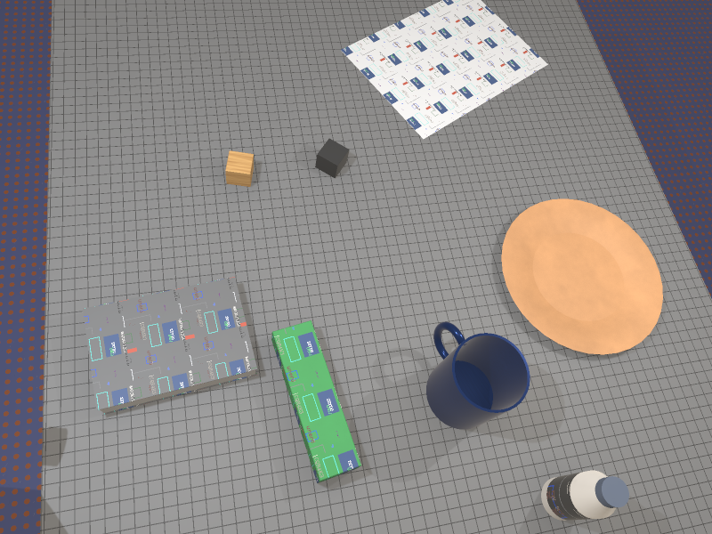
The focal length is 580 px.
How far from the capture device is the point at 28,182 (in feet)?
4.685

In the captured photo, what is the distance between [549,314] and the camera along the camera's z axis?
0.800 m

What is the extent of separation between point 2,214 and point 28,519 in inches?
27.22

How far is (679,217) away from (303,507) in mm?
1492

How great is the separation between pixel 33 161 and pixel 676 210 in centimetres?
175.7

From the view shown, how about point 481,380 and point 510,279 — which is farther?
point 510,279

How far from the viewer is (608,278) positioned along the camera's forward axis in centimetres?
84.6

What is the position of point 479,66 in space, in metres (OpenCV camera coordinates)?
(0.208, -0.339, 0.987)

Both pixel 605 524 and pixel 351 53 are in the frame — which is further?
pixel 351 53

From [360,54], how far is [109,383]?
2.074ft

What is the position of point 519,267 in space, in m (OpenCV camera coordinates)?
(0.230, 0.001, 0.822)

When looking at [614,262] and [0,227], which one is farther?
[0,227]

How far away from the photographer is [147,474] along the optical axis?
0.650 m

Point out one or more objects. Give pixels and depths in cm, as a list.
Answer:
- box (315,401): 67.7 cm
- cube (332,157): 82.4 cm
- plate (582,276): 84.0 cm

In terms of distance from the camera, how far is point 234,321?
2.327ft

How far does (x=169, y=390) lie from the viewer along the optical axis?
0.665 m

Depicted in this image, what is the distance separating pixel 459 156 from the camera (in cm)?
90.2

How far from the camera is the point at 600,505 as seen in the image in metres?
0.609
